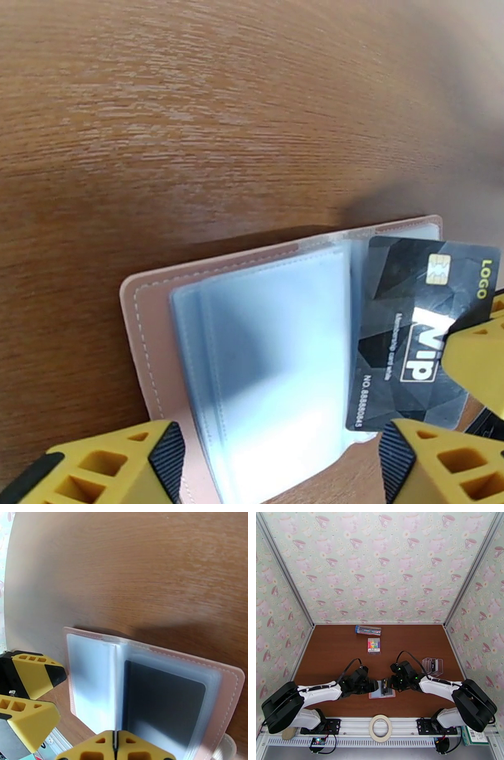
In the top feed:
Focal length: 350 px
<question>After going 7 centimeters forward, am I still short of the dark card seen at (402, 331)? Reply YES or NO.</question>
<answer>NO</answer>
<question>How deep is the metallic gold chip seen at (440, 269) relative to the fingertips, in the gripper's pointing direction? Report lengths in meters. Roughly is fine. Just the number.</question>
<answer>0.04</answer>
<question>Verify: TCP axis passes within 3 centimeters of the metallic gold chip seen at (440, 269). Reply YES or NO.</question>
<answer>NO</answer>
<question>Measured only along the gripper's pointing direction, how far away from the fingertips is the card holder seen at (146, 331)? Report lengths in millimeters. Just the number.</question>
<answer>11</answer>
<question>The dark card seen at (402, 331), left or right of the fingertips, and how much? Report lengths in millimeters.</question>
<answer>right by 41</answer>
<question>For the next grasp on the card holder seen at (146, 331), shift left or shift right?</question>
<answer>left</answer>
